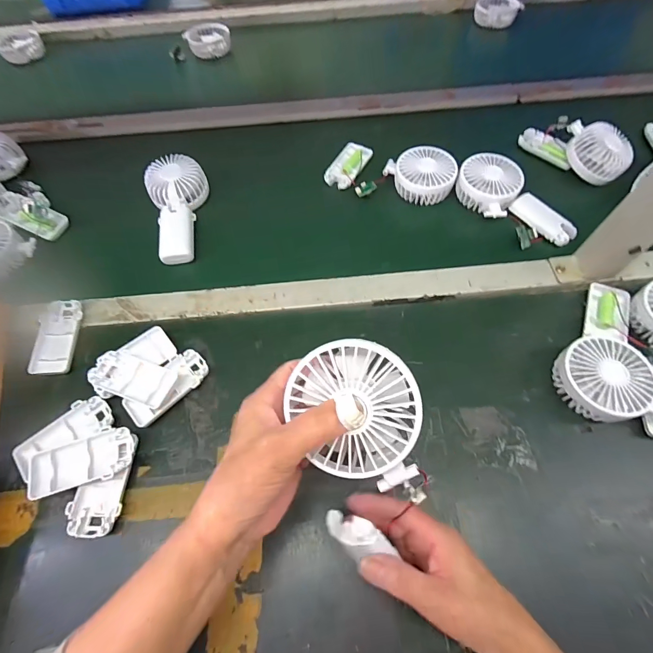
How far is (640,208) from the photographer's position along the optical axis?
37.0cm

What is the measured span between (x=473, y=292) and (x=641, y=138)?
0.453 meters

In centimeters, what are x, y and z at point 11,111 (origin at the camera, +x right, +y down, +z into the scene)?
(-73.0, -49.8, 82.3)

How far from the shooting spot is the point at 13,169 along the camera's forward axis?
57.3cm

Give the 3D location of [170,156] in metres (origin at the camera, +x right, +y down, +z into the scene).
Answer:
(-0.232, -0.253, 0.529)

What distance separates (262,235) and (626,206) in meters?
0.530

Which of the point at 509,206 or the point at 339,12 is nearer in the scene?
the point at 509,206

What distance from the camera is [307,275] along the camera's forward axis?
692 millimetres

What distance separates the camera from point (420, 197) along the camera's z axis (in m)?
0.525

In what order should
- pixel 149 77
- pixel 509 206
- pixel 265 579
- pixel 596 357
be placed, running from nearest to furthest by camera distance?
pixel 265 579 < pixel 596 357 < pixel 509 206 < pixel 149 77

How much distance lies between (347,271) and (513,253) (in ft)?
0.938

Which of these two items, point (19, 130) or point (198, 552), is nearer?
point (198, 552)

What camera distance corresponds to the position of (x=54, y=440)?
383 mm

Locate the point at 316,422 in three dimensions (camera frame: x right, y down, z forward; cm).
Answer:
(-0.6, 5.7, 20.9)

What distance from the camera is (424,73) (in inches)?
36.46

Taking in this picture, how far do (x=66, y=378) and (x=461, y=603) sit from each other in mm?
455

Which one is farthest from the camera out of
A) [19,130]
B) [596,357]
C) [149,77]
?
[149,77]

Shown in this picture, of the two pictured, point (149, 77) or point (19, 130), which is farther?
point (149, 77)

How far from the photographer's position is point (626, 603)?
310mm

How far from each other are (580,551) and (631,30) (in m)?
1.120

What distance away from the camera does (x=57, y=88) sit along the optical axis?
32.50 inches

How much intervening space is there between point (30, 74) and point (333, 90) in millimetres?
743

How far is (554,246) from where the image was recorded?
0.502 metres
